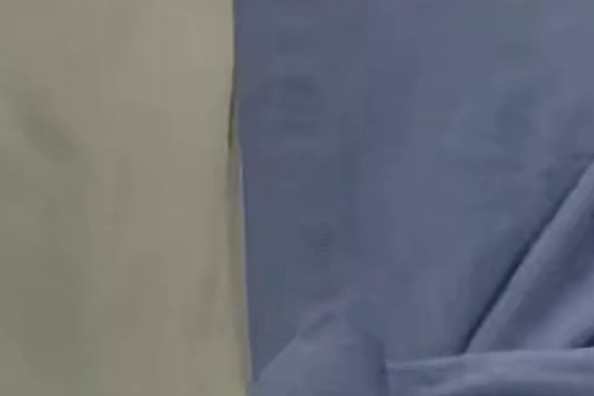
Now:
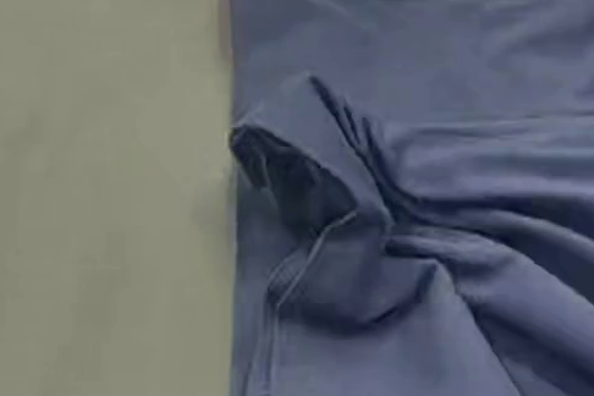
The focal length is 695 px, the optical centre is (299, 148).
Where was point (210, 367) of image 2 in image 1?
[233, 64]
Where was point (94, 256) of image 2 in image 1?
[131, 6]
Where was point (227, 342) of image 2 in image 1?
[246, 52]
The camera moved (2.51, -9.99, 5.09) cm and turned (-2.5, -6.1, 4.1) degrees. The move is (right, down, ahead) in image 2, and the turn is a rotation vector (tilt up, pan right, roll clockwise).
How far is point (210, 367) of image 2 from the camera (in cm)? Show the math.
In image 1: (233, 64)
Lens distortion: too large to triangulate
Depth by eye ≈ 18.8 cm
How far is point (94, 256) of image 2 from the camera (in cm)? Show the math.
In image 1: (131, 6)
Lens distortion: too large to triangulate
Depth by eye ≈ 22.1 cm
